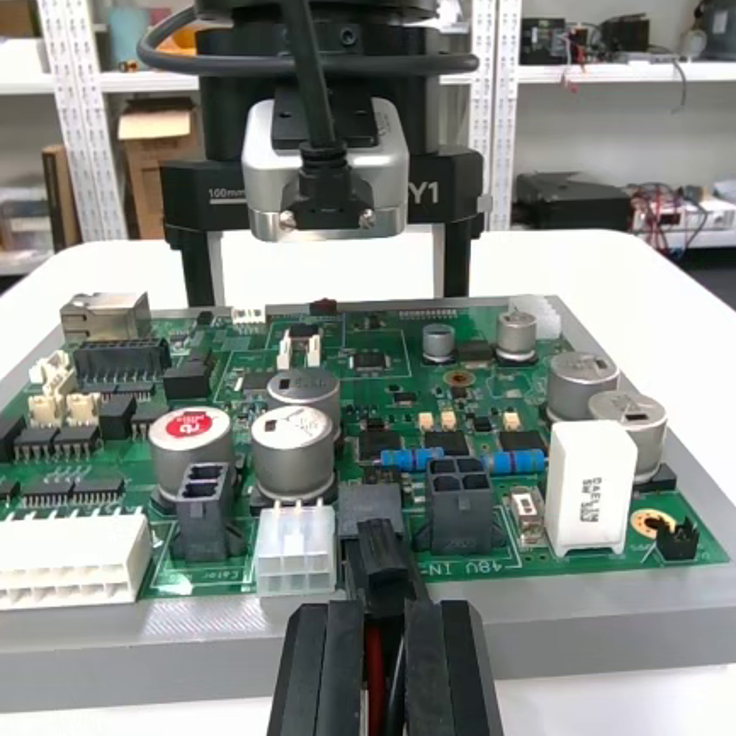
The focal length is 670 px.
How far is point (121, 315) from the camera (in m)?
0.225
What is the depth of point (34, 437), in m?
0.173
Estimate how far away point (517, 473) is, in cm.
16.0
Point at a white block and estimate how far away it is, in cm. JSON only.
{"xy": [588, 475], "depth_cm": 13.1}
